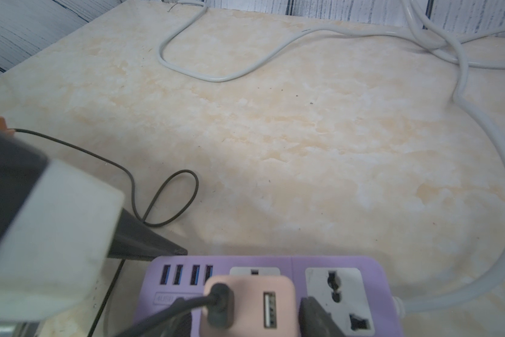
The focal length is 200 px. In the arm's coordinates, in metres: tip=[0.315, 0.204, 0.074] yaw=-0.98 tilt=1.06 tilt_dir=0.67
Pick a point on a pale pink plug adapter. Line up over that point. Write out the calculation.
Pale pink plug adapter: pixel (264, 327)
Where the gripper would land: (245, 297)
Offset right in the image ~ 0.009 m
Offset up in the image ~ -0.011 m
Image right, in the arm's axes = (cos(yaw), sin(yaw)) = (cos(-0.98), sin(-0.98)) = (0.557, -0.830)
Image up, in the arm's axes = (-sin(yaw), cos(yaw)) = (0.830, 0.557)
Move = offset right * image right + offset up * image up = 0.009 * (0.557, -0.830) + (-0.011) * (0.830, 0.557) = (-0.004, -0.014) m
Goal = tip + move = (0.315, 0.204) + (-0.004, -0.014) = (0.311, 0.190) m
Length of the move = sqrt((-0.004)**2 + (-0.014)**2) = 0.015 m
Lined up before moving (within 0.02 m)? 0.015 < 0.02, so yes
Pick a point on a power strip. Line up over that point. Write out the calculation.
Power strip: pixel (345, 282)
Where the gripper would land: (245, 297)
Offset right in the image ~ 0.052 m
Offset up in the image ~ 0.008 m
Image right, in the arm's axes = (cos(yaw), sin(yaw)) = (cos(-0.98), sin(-0.98)) = (0.557, -0.830)
Image up, in the arm's axes = (-sin(yaw), cos(yaw)) = (0.830, 0.557)
Move = offset right * image right + offset up * image up = 0.052 * (0.557, -0.830) + 0.008 * (0.830, 0.557) = (0.036, -0.039) m
Goal = tip + move = (0.315, 0.204) + (0.036, -0.039) = (0.351, 0.165) m
Length of the move = sqrt(0.036**2 + (-0.039)**2) = 0.053 m
Lined up before moving (within 0.02 m)? 0.053 >= 0.02, so no
